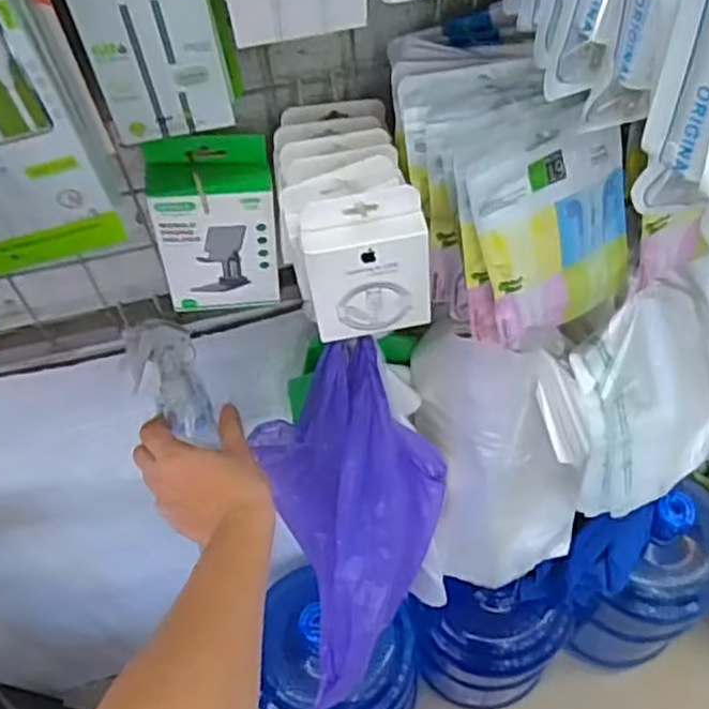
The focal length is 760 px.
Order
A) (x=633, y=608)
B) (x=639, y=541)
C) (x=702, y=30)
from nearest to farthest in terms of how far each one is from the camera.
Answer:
1. (x=702, y=30)
2. (x=639, y=541)
3. (x=633, y=608)

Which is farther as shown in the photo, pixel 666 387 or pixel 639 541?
pixel 639 541

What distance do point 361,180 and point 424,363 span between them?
295 millimetres

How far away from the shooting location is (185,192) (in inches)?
20.64

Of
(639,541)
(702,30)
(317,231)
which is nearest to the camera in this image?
(702,30)

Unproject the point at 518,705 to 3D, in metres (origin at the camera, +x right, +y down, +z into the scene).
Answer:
(0.296, 0.631, 1.313)

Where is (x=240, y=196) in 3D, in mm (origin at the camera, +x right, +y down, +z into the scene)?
(-78, -108, 532)

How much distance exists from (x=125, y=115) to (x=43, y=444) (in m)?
0.485

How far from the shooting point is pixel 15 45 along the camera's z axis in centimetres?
33.7

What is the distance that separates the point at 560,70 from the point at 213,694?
1.266ft

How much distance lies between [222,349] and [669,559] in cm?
73.5

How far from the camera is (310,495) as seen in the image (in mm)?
761

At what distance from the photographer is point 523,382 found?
2.155ft

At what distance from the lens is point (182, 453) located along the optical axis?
0.587 meters

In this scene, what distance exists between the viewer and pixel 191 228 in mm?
544

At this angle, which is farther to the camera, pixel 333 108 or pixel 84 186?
pixel 333 108

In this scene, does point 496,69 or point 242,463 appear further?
point 242,463

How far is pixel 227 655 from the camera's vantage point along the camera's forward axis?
1.533 feet

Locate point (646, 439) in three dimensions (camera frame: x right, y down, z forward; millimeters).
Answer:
(287, 84, 724)

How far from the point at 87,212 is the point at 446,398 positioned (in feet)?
1.362

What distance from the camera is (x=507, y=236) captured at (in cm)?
44.5

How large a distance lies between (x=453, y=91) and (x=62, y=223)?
0.234 meters

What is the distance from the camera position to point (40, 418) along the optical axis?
76.5 centimetres
